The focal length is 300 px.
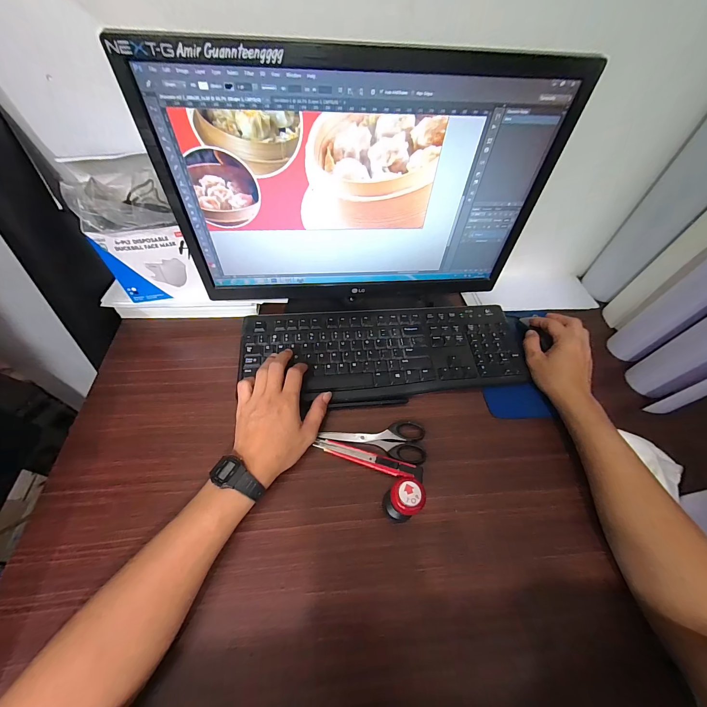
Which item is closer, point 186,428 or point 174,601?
point 174,601

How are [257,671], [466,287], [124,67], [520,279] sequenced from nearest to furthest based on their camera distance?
[124,67] → [257,671] → [466,287] → [520,279]

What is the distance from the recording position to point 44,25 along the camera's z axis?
0.297 m

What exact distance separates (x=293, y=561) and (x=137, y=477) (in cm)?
21.8

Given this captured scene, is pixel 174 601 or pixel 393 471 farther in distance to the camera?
pixel 393 471

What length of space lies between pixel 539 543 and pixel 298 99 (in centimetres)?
52.9

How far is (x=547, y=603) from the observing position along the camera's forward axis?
1.042ft

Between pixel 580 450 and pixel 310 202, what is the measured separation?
466 millimetres

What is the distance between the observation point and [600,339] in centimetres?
56.1

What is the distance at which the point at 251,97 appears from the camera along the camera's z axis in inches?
10.63

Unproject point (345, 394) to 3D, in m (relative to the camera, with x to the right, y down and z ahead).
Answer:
(-0.012, 0.059, 0.435)

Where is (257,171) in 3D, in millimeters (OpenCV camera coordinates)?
(-102, -194, 318)

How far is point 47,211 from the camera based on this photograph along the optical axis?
0.414 m

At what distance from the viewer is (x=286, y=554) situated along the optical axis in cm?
33.5

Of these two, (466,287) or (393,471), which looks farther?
(466,287)

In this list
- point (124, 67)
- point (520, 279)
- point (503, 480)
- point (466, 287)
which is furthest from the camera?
point (520, 279)

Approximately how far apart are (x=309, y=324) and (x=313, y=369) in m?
0.081

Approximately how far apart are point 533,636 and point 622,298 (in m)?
0.547

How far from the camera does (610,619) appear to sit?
31.9 cm

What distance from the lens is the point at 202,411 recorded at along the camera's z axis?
1.422 ft

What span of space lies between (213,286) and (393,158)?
286 millimetres

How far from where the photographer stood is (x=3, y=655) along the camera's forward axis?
0.274 meters

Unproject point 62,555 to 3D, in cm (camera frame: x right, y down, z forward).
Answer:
(-30.2, 21.0, 31.1)
